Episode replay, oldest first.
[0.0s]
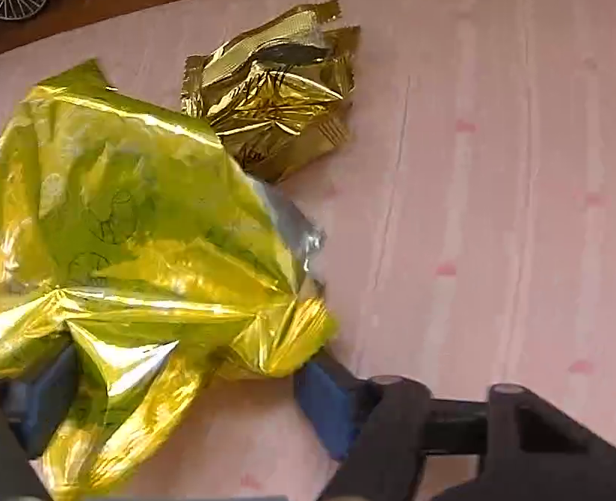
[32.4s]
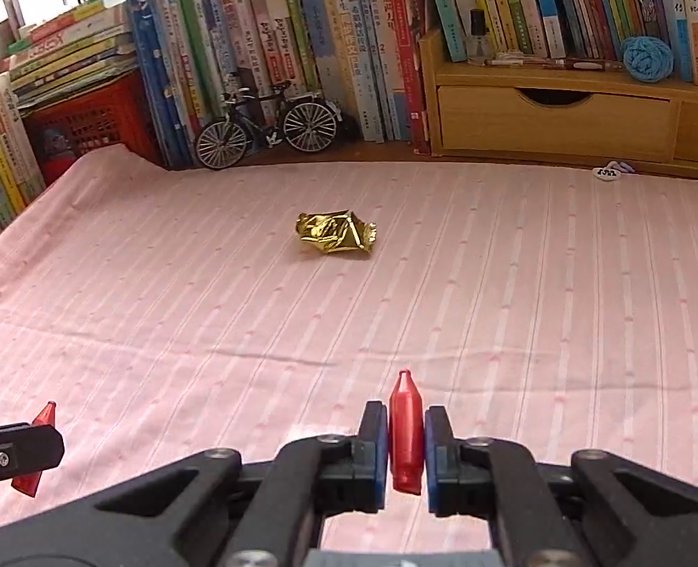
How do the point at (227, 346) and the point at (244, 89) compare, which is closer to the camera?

The point at (227, 346).

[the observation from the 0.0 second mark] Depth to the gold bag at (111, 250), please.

Around 131 millimeters.

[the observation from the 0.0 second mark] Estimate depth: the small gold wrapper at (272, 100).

Around 181 millimeters.

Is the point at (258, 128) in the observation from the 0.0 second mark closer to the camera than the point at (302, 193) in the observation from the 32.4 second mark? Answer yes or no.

Yes.

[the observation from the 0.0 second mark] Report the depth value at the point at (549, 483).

Around 65 millimeters.

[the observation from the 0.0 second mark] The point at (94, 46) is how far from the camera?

Around 274 millimeters.

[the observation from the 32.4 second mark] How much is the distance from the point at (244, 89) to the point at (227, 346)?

Around 310 millimeters.

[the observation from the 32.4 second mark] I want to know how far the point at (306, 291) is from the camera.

Around 396 millimeters.

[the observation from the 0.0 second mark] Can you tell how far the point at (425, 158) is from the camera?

Around 175 millimeters.

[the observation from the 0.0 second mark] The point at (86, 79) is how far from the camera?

Around 158 millimeters.

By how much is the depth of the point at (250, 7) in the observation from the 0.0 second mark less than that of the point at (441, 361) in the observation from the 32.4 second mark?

86 millimeters.

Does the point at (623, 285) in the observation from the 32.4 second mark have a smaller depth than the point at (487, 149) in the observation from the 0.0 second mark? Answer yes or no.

No.

